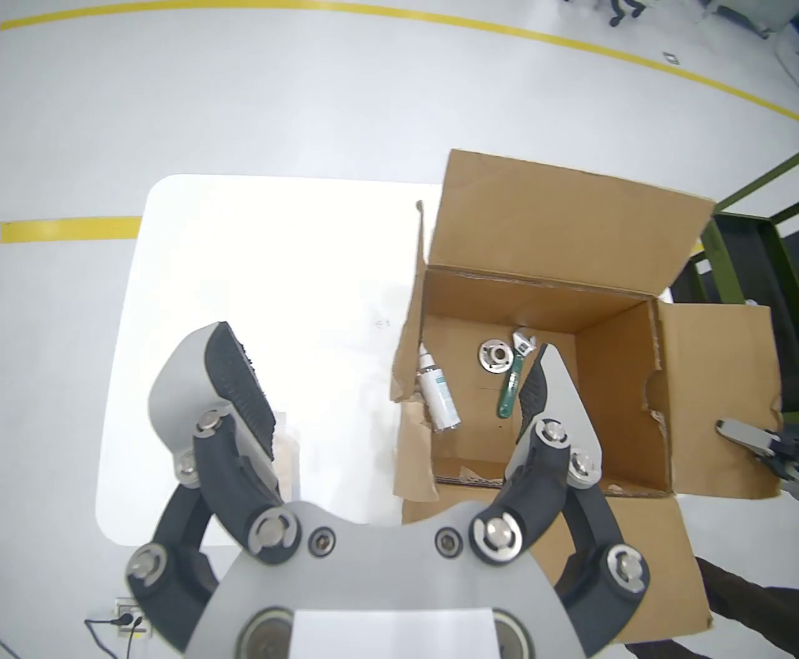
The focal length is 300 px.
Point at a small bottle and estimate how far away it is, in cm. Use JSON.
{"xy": [445, 422], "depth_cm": 35.2}
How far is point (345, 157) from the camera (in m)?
1.13
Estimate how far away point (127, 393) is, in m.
0.39
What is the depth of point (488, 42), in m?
1.35
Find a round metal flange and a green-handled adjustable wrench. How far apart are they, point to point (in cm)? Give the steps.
Round metal flange: at (495, 356), depth: about 42.8 cm
Green-handled adjustable wrench: at (522, 346), depth: about 43.3 cm
Difference across the image: about 4.4 cm
Depth difference = 43.3 - 42.8 = 0.5 cm
Distance = sqrt(difference across the image^2 + depth difference^2) = sqrt(4.4^2 + 0.5^2) = 4.4 cm
